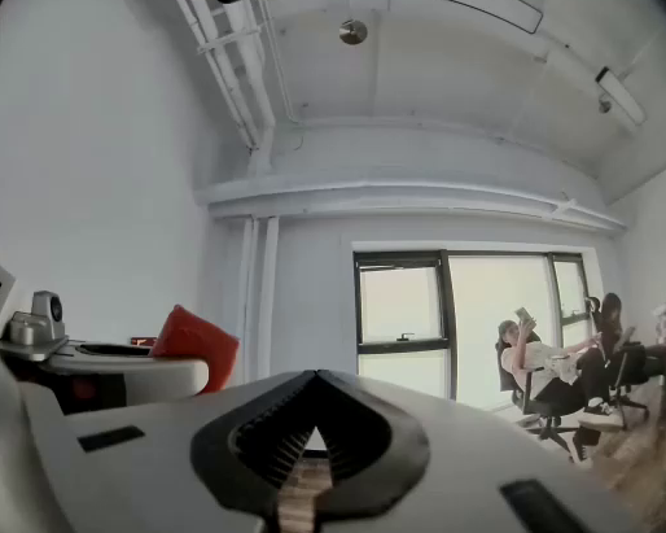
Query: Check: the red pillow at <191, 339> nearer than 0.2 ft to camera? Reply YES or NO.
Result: NO.
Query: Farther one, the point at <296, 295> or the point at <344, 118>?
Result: The point at <344, 118>.
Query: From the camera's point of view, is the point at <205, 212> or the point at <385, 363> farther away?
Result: The point at <385, 363>.
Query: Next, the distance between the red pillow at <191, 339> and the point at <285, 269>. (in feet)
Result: 4.9 ft.
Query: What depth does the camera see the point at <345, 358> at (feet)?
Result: 4.5 ft.
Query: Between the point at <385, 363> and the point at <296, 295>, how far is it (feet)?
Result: 3.3 ft.
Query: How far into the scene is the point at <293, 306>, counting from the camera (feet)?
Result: 4.9 ft.
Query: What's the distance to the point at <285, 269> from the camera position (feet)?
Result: 5.2 ft.
